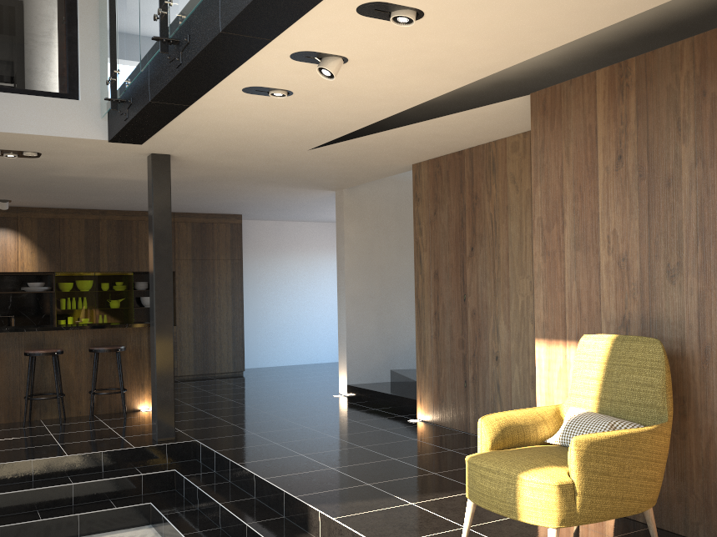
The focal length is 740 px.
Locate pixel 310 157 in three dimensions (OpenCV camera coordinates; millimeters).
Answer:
(-467, -1093, 7302)

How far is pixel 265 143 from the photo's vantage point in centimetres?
661

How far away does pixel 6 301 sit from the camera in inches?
451

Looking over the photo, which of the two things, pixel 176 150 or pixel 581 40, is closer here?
pixel 581 40

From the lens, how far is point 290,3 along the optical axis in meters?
3.38

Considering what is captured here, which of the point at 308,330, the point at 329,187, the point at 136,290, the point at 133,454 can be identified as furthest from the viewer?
the point at 308,330

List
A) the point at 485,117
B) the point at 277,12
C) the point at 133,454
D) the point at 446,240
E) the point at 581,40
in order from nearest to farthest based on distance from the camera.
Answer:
the point at 277,12
the point at 581,40
the point at 485,117
the point at 133,454
the point at 446,240

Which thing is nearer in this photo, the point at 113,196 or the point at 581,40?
the point at 581,40

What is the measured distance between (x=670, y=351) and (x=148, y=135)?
14.1 feet

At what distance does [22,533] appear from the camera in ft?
18.6

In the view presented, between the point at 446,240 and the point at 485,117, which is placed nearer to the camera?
the point at 485,117

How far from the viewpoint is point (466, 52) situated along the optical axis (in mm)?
4154

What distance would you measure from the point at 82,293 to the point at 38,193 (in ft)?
8.13

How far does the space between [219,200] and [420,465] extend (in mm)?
5985

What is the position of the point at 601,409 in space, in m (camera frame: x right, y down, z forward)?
(1.33, 0.77, 4.04)

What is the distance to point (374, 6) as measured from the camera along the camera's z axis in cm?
346

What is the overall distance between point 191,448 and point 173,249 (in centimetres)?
560

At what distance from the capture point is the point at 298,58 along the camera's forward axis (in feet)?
13.8

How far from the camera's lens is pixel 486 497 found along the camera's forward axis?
3662 millimetres

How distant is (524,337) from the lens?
629cm

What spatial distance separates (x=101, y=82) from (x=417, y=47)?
335 centimetres

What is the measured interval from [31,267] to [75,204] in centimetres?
116

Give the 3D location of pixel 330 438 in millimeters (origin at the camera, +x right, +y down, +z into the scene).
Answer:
(-257, 1585, 6870)
